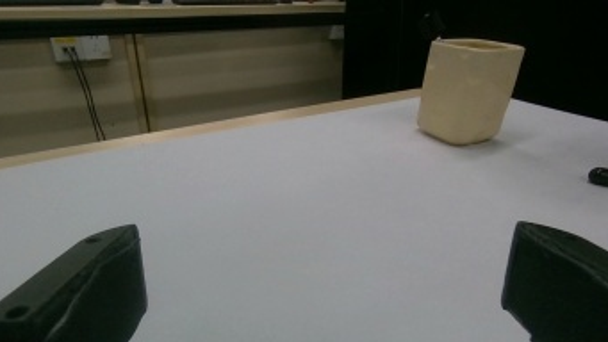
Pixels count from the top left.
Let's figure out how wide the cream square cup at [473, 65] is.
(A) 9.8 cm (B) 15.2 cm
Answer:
A
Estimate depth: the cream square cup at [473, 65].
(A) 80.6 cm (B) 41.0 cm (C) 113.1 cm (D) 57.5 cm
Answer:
B
